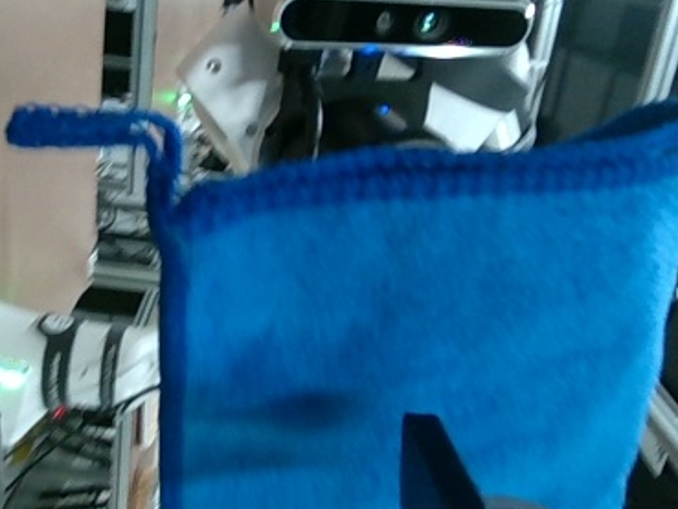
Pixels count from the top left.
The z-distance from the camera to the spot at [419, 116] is 32.5 cm.
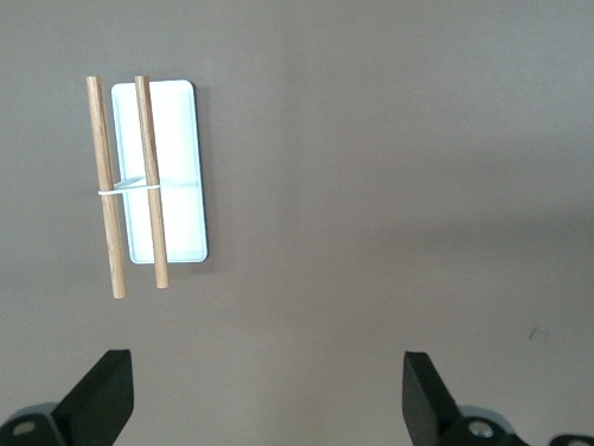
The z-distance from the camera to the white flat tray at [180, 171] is 60.3 cm.
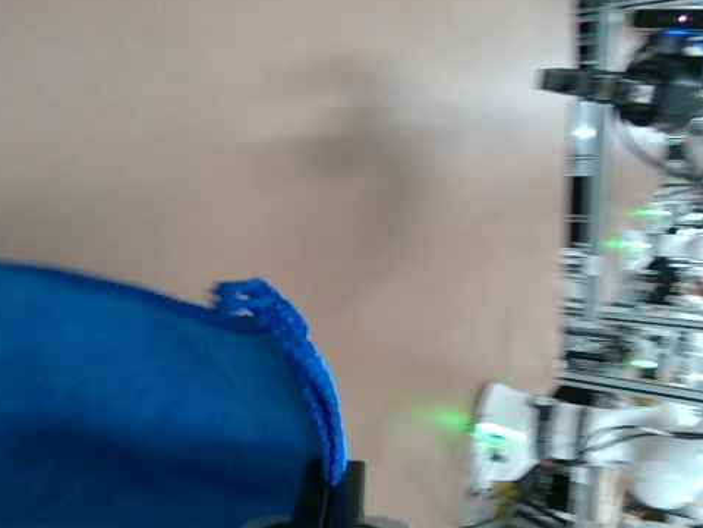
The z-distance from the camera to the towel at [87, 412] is 17.8 cm.
